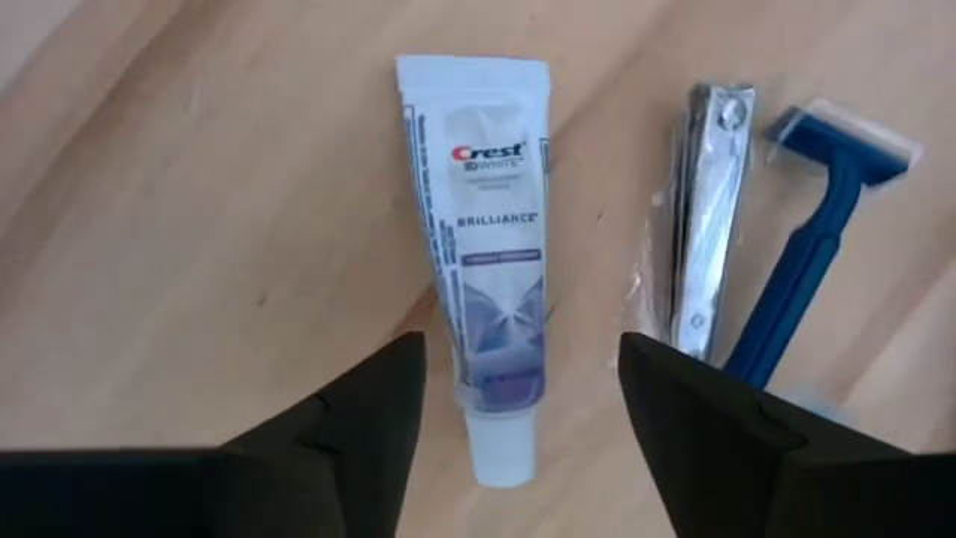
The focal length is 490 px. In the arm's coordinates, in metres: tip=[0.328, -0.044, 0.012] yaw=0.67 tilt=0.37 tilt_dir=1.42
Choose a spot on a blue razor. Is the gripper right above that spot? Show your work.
Blue razor: pixel (814, 254)
Where the gripper would land: (526, 357)
Offset right in the image ≈ 0.084 m
Offset up in the image ≈ 0.022 m
Image right, in the arm's axes = (cos(yaw), sin(yaw)) = (cos(0.67), sin(0.67)) = (0.784, 0.621)
Image up, in the arm's axes = (-sin(yaw), cos(yaw)) = (-0.621, 0.784)
Move = offset right × image right + offset up × image up = 0.084 × (0.784, 0.621) + 0.022 × (-0.621, 0.784) = (0.052, 0.069) m
New position = tip + move = (0.328, -0.044) + (0.052, 0.069) = (0.380, 0.025) m
Length of the move = √(0.052² + 0.069²) = 0.086 m
Lined up (within 0.02 m)? 0.086 ≥ 0.02, so no
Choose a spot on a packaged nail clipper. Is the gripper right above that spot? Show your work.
Packaged nail clipper: pixel (702, 224)
Where the gripper would land: (526, 357)
Offset right in the image ≈ 0.051 m
Offset up in the image ≈ 0.029 m
Image right, in the arm's axes = (cos(yaw), sin(yaw)) = (cos(0.67), sin(0.67)) = (0.784, 0.621)
Image up, in the arm's axes = (-sin(yaw), cos(yaw)) = (-0.621, 0.784)
Move = offset right × image right + offset up × image up = 0.051 × (0.784, 0.621) + 0.029 × (-0.621, 0.784) = (0.022, 0.054) m
New position = tip + move = (0.328, -0.044) + (0.022, 0.054) = (0.350, 0.010) m
Length of the move = √(0.022² + 0.054²) = 0.058 m
Lined up (within 0.02 m)? 0.058 ≥ 0.02, so no
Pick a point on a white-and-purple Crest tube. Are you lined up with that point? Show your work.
White-and-purple Crest tube: pixel (478, 254)
Where the gripper would land: (526, 357)
Offset right in the image ≈ -0.012 m
Offset up in the image ≈ 0.024 m
Image right, in the arm's axes = (cos(yaw), sin(yaw)) = (cos(0.67), sin(0.67)) = (0.784, 0.621)
Image up, in the arm's axes = (-sin(yaw), cos(yaw)) = (-0.621, 0.784)
Move = offset right × image right + offset up × image up = -0.012 × (0.784, 0.621) + 0.024 × (-0.621, 0.784) = (-0.024, 0.011) m
New position = tip + move = (0.328, -0.044) + (-0.024, 0.011) = (0.304, -0.033) m
Length of the move = √((-0.024)² + 0.011²) = 0.026 m
Lined up (within 0.02 m)? 0.026 ≥ 0.02, so no
